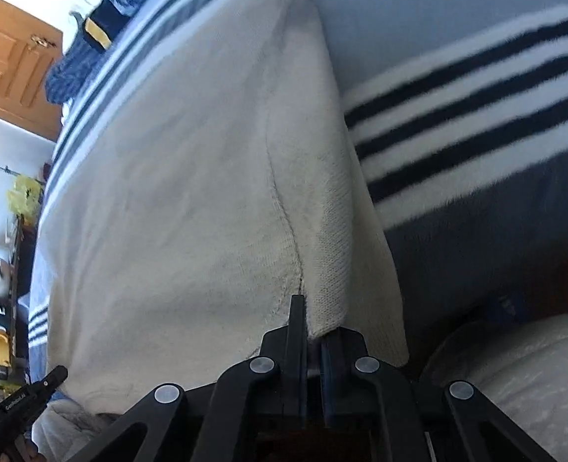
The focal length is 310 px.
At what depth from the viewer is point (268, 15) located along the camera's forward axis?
21.1cm

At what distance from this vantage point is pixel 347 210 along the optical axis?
0.119m

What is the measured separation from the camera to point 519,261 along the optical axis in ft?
0.324

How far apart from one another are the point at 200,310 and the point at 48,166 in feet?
8.967

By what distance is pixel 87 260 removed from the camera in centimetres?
27.3

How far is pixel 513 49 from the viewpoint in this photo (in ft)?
0.347

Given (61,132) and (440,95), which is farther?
(61,132)

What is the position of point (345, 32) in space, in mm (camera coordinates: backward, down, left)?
(-171, -133, -39)

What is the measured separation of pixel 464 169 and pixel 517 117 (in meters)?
0.040

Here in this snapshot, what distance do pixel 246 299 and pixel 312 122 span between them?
3.61 inches

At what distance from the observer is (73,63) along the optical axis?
80.5cm

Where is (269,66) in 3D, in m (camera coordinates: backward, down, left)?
(-0.184, -0.110, 0.011)

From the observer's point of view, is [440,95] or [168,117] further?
[168,117]

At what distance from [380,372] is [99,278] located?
266 millimetres

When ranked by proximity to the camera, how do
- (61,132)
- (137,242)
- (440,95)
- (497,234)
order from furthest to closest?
(61,132) > (137,242) > (440,95) > (497,234)

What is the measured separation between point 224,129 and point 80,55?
42.81 inches

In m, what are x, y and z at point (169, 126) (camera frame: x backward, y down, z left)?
(-0.236, -0.087, 0.098)

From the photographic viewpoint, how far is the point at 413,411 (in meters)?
0.057

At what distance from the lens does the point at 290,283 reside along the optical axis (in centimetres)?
13.0

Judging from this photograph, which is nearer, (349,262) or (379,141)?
(349,262)

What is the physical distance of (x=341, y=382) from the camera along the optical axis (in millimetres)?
72

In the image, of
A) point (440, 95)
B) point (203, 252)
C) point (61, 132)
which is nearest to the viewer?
point (440, 95)

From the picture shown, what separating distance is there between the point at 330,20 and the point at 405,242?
0.552 feet
